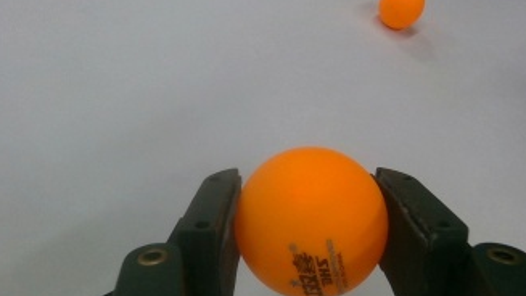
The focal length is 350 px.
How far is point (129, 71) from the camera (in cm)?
24.3
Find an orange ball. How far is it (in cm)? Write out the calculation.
Location: (402, 0)
Edge pixels: (378, 6), (423, 6)
Size in pixels = 423 - 378 = 45 px
True size ~ 3.8 cm
Distance from the camera = focal length * true size / size in pixels = 350 * 3.8 / 45 = 29.6 cm
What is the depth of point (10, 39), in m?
0.24
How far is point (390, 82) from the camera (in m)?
0.28
